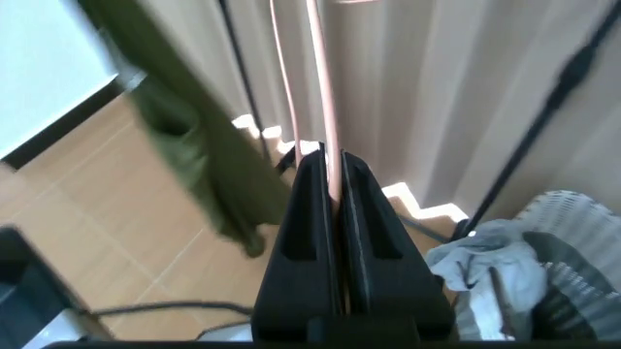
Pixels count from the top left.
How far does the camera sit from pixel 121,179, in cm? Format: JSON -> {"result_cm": 142.5}
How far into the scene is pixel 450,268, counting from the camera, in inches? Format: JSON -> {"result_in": 26.4}
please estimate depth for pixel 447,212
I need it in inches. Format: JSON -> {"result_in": 43.8}
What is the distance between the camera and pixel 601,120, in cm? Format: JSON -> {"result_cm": 65.4}
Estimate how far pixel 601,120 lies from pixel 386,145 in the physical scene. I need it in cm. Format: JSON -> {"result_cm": 53.4}
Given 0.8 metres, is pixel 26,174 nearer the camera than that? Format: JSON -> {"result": false}
